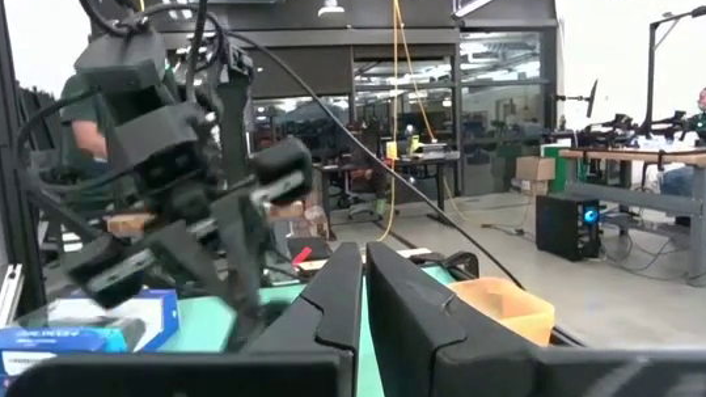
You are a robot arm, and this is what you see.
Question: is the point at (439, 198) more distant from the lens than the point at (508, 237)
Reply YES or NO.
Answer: YES.

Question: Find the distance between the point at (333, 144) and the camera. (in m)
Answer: 4.76

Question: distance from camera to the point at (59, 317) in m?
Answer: 0.55

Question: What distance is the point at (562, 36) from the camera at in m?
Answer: 5.05

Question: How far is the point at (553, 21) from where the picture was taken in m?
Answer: 5.06

